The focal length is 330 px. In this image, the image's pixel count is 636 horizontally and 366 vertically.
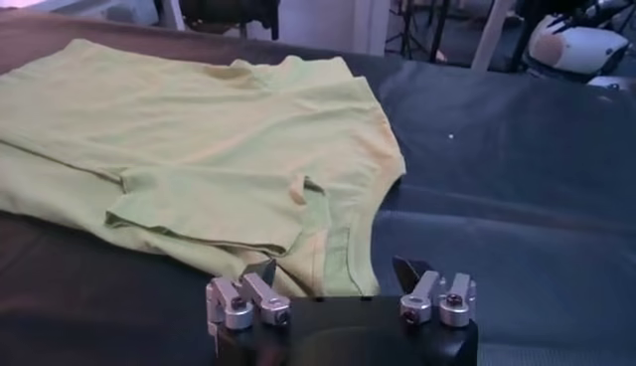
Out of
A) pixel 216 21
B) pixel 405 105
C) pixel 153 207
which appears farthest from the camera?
pixel 216 21

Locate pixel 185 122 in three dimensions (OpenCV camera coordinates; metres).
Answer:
(-0.168, -0.081, 0.407)

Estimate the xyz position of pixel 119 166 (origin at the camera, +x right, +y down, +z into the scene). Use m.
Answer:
(-0.210, -0.023, 0.342)

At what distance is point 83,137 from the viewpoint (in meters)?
0.384

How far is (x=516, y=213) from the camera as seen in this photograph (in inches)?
12.24

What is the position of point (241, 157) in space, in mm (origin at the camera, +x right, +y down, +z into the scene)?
(-85, -34, 360)

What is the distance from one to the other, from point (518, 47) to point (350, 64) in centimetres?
197.2

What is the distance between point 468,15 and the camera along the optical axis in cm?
307.1

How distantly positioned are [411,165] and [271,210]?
0.161 metres

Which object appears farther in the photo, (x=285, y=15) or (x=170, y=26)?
(x=285, y=15)

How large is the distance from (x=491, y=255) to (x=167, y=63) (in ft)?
1.727

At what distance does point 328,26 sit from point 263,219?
9.779 feet

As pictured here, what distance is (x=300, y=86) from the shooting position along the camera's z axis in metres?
0.470

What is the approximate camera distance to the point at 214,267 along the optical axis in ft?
0.858

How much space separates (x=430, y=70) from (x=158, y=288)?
0.482m

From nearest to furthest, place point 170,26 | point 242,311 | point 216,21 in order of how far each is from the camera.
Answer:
point 242,311 → point 170,26 → point 216,21

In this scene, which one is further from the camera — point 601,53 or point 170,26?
point 601,53

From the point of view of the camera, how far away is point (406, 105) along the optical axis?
444 millimetres

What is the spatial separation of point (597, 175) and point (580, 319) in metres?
0.190

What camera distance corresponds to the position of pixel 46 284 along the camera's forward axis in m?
0.253

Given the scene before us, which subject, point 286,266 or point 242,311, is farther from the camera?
point 286,266

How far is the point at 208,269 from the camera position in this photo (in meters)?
0.260

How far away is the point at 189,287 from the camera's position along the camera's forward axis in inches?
9.97
